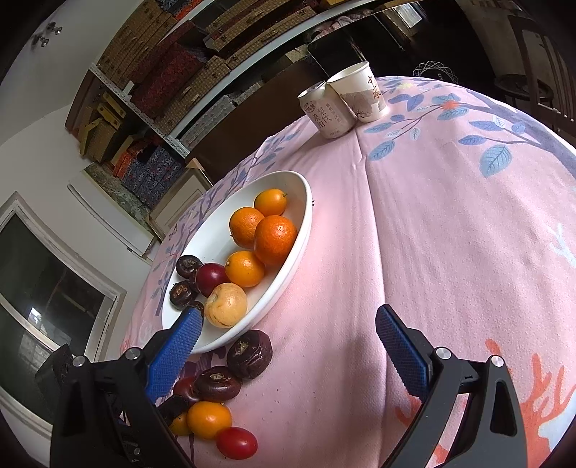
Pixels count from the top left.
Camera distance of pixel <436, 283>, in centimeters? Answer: Pixel <436, 283> lies at roughly 11.1 centimeters from the camera.
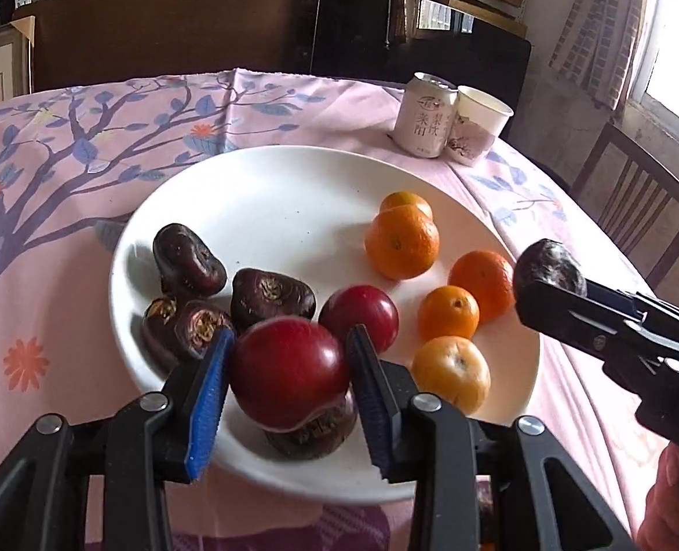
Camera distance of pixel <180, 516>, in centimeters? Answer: Pixel <180, 516> lies at roughly 11.7 centimeters from the camera.
